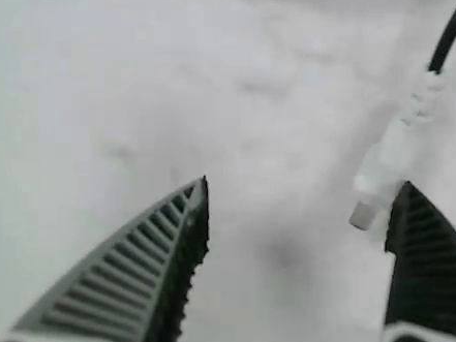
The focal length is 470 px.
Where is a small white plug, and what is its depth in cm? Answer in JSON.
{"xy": [387, 165], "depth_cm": 14.3}
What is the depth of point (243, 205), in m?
0.170
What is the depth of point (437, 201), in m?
0.141
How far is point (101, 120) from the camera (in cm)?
18.6
